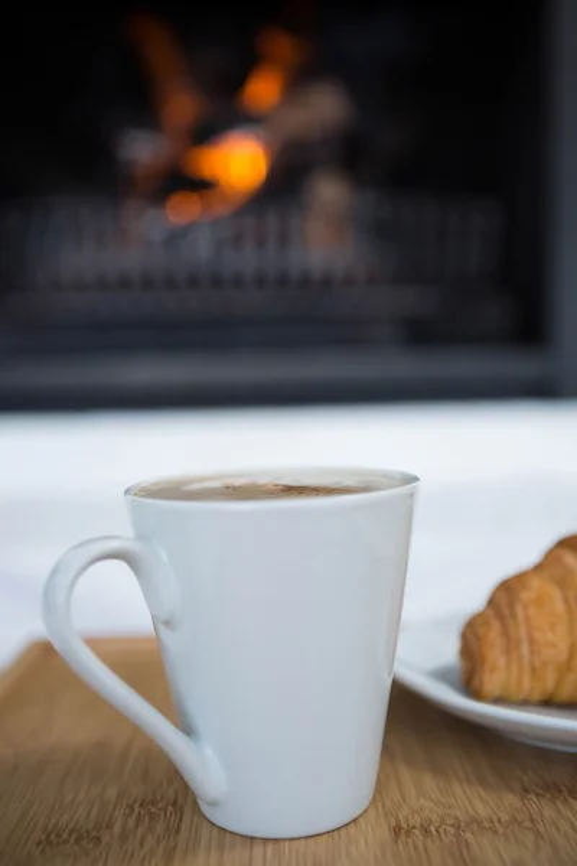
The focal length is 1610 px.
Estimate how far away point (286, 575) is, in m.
0.461
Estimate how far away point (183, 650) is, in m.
0.473
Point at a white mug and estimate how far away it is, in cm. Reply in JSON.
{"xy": [263, 641], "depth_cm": 46.4}
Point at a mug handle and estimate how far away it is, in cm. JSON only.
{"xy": [101, 676], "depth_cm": 45.9}
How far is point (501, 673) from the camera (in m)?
0.535
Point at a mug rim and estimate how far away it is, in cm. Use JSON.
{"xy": [274, 477], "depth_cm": 53.4}
